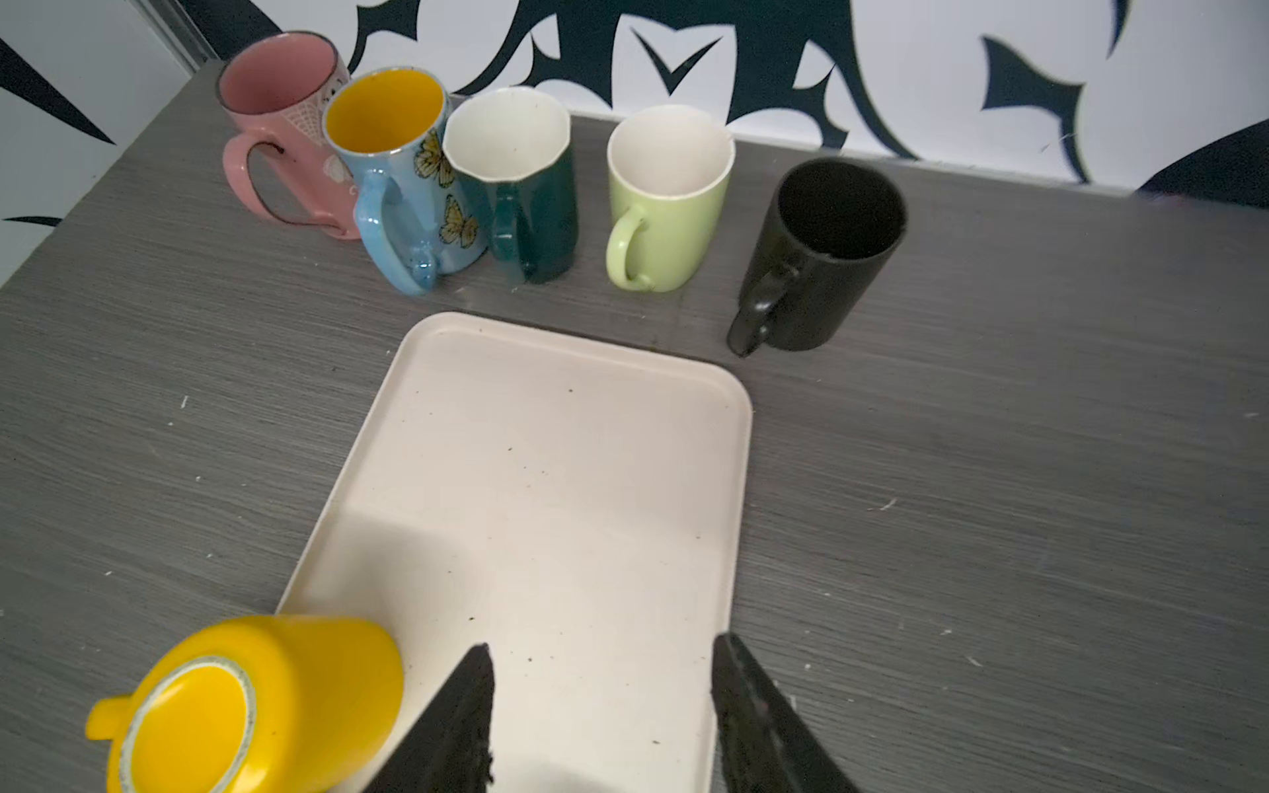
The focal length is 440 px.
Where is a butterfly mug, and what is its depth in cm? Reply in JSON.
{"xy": [385, 117], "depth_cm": 33.2}
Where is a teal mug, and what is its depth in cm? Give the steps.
Pixel: (509, 130)
Edges: (503, 88), (518, 280)
Apparent size = √((518 - 503)² + (280 - 88)²) = 193 px
True size ≈ 12.8 cm
Depth = focal length × true size / apparent size = 440 × 12.8 / 193 = 29.2 cm
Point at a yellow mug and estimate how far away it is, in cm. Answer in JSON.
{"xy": [266, 706], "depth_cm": 18.2}
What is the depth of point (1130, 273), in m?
0.358
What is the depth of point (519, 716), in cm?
25.7
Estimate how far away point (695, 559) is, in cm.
28.5
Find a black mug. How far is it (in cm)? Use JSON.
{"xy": [835, 224], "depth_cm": 31.7}
